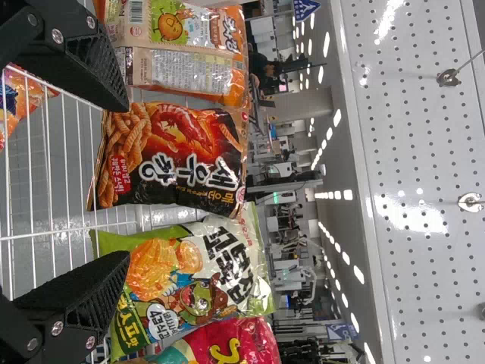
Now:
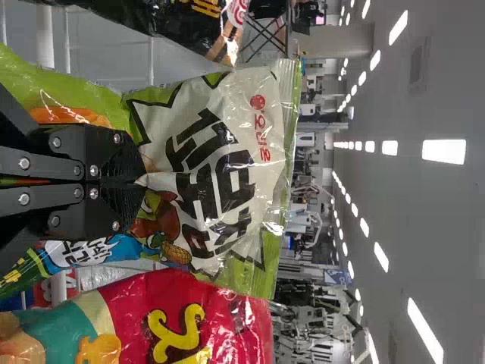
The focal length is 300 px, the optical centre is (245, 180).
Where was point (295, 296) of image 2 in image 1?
[302, 358]
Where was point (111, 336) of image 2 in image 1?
[194, 361]
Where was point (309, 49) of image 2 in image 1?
[277, 115]
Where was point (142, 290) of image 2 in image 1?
[205, 335]
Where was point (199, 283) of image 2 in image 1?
[234, 326]
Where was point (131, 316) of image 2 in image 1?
[201, 350]
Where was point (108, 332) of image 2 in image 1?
[192, 359]
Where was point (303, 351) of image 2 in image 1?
out of view
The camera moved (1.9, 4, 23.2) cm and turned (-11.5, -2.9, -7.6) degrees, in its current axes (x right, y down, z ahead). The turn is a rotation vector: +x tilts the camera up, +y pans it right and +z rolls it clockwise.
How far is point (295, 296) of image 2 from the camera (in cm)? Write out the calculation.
Match in image 1: (302, 358)
Lens distortion: small
With the camera's turn undone = (302, 358) rotated by (11.5, 2.9, 7.6) degrees = (294, 292)
Shift in y = 292 - 296 = -4 px, too small to triangulate
Depth by eye ~ 380.1 cm
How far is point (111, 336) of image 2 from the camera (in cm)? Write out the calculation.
Match in image 1: (194, 361)
Lens distortion: small
With the camera's turn undone = (194, 361) rotated by (11.5, 2.9, 7.6) degrees = (196, 280)
Shift in x = 196 - 111 = 85 px
Pixels from centre = 196 - 245 = -49 px
Depth = (focal length * move right - pixels from centre * move ahead) / shift = (300 * 1.9 - (-49) * 23.2) / 85 = (570 - (-1136.8)) / 85 = 1706.8 / 85 = 20.1 cm
